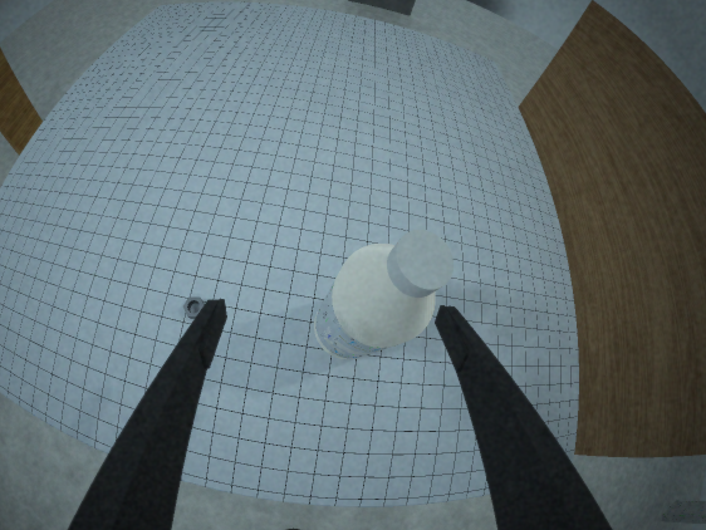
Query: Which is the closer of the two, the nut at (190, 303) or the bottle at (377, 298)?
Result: The bottle is the nearer one.
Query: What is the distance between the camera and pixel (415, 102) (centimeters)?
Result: Estimated at 45.8 cm.
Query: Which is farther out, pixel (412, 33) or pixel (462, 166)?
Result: I think pixel (412, 33).
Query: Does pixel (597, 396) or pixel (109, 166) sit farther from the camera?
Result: Pixel (597, 396) is deeper.
